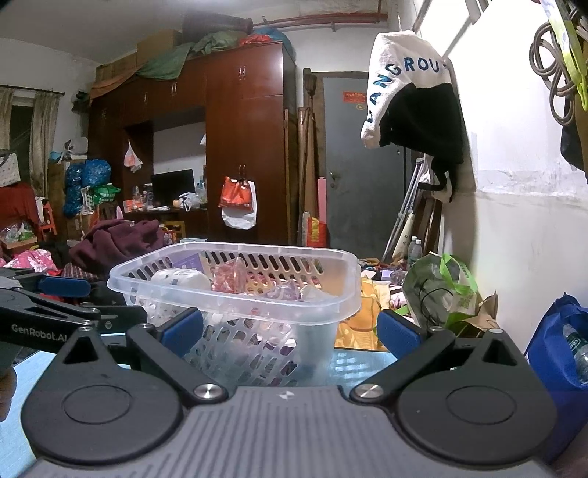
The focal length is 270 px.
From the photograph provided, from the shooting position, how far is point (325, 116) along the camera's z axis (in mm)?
2470

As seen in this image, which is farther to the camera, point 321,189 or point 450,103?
point 321,189

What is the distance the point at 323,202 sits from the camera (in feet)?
9.018

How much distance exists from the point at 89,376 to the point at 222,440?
37 mm

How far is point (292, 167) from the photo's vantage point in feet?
8.166

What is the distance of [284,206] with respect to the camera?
2430mm

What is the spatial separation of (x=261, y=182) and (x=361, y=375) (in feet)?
7.457

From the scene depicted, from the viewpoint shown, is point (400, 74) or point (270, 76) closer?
point (400, 74)

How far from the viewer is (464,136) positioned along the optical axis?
990 millimetres

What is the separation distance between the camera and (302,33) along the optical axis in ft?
8.256

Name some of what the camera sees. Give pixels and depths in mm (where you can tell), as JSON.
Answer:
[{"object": "green plastic bag", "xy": [445, 291]}, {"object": "basket", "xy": [235, 300], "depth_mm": 225}, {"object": "blue bag", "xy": [559, 342]}]

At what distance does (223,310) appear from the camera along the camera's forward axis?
0.748 ft

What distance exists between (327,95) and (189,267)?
259.0 cm

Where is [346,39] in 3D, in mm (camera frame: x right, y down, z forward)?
(630, -2351, 2436)

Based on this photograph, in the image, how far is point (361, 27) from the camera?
2.356 m

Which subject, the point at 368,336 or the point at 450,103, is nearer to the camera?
the point at 368,336

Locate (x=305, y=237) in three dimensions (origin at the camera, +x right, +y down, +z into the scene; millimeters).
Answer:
(138, -80, 2629)

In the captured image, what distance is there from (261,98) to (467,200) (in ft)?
6.513
